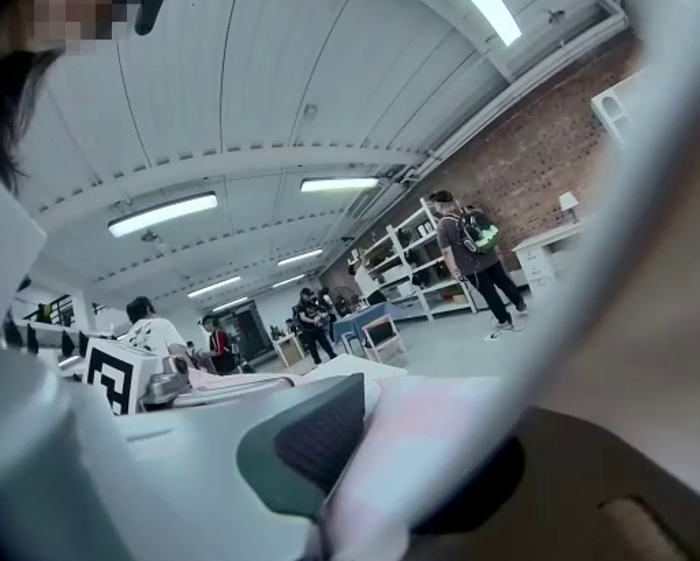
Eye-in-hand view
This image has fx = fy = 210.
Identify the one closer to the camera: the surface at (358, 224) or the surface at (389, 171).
The surface at (389, 171)
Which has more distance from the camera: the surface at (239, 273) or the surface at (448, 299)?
The surface at (239, 273)
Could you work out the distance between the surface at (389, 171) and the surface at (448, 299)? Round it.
2.6 metres
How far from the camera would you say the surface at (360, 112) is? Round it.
1.9 metres
